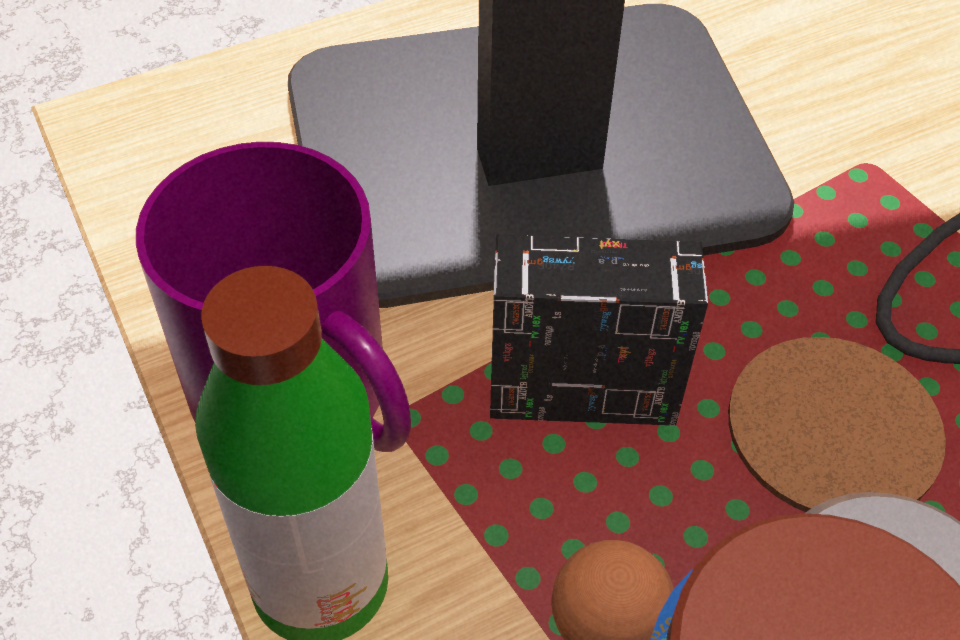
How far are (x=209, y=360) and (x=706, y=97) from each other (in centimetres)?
29.5

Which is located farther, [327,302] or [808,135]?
[808,135]

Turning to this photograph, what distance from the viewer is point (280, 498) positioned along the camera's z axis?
1.104 ft

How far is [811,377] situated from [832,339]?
0.91 inches

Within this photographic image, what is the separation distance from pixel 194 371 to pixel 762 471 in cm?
22.0

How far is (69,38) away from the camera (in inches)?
63.12

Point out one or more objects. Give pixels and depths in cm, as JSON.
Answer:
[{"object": "ball", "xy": [610, 592], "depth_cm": 38.9}, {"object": "box", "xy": [594, 328], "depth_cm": 42.9}]

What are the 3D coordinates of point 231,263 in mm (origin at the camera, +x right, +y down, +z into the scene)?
(-101, -23, 480)

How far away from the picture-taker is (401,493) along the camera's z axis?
45.9cm

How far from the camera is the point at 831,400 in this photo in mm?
482

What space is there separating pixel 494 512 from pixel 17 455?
892mm

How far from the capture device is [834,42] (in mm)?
627

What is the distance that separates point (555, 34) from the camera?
48.3cm

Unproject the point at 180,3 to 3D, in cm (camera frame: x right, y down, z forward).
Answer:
(-41.9, -44.2, 165.1)

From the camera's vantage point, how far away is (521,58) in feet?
1.606

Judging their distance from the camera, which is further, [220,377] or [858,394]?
[858,394]

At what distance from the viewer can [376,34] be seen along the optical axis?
0.627 meters

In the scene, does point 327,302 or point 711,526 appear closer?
point 327,302
